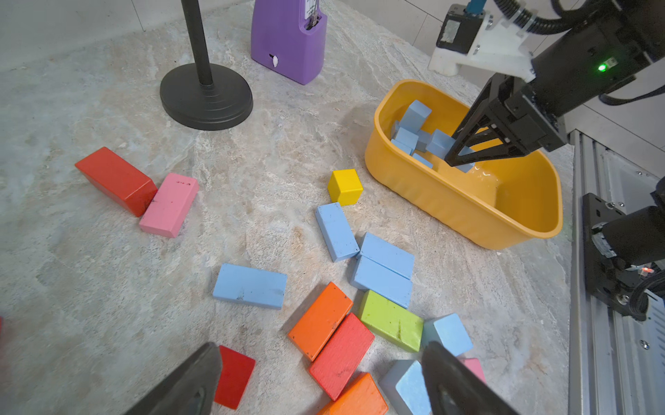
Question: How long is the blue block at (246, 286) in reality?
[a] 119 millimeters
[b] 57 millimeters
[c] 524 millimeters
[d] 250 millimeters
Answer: [b]

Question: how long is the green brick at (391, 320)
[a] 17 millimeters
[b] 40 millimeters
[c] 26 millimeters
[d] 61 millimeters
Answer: [d]

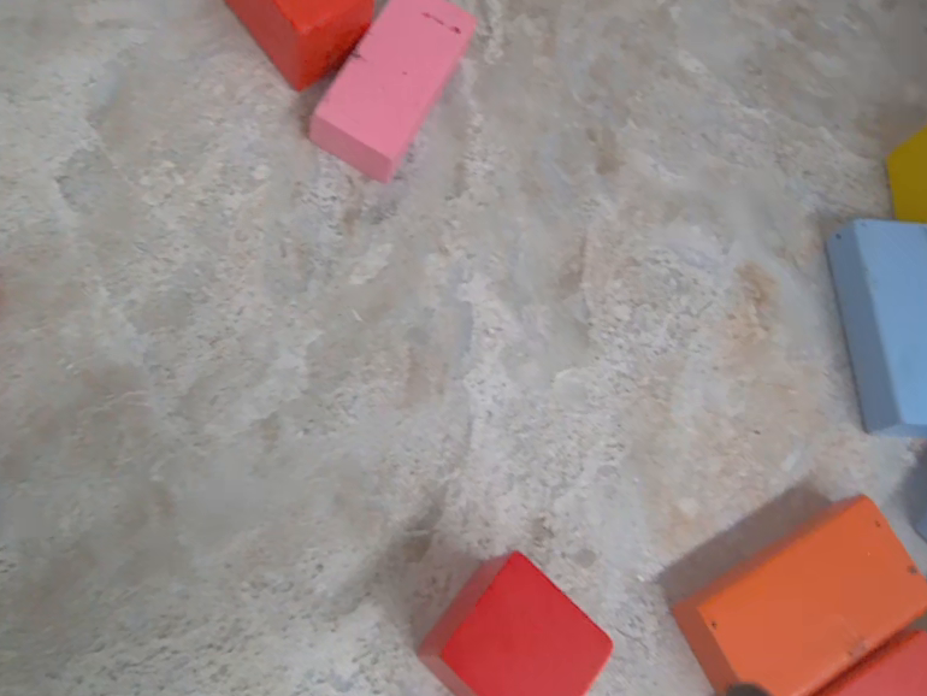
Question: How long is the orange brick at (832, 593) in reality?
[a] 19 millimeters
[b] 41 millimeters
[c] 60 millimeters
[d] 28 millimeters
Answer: [c]

